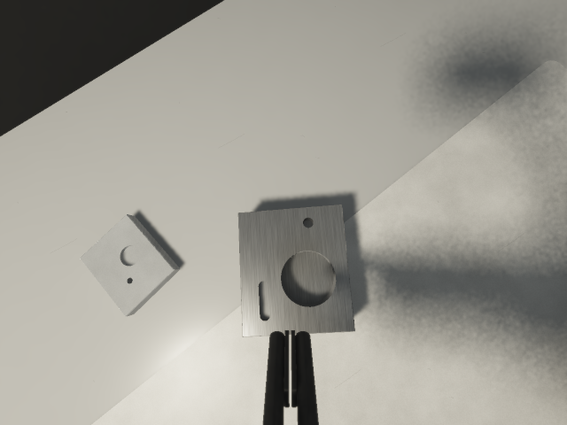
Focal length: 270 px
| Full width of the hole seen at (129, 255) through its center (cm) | 1.7 |
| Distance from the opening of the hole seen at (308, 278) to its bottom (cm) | 1.5 |
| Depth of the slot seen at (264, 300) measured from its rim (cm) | 0.5 |
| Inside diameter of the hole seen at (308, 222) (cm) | 0.8 |
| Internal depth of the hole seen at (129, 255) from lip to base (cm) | 0.3 |
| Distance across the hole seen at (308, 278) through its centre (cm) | 3.9 |
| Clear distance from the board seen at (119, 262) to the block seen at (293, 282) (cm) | 5.8 |
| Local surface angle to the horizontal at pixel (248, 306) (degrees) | 0 |
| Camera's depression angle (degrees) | 79 |
